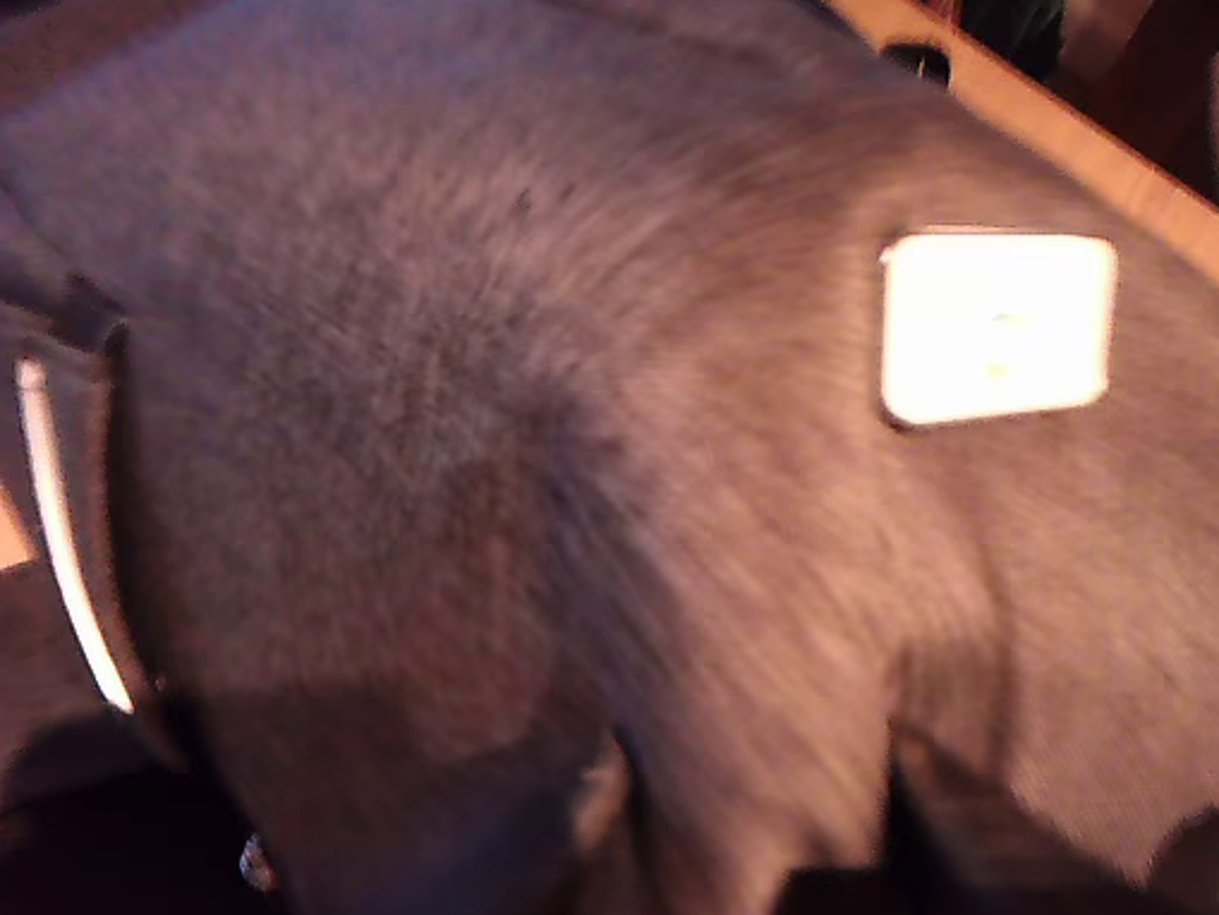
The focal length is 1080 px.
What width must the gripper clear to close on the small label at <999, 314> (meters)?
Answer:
0.022
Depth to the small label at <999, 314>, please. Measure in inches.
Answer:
5.2
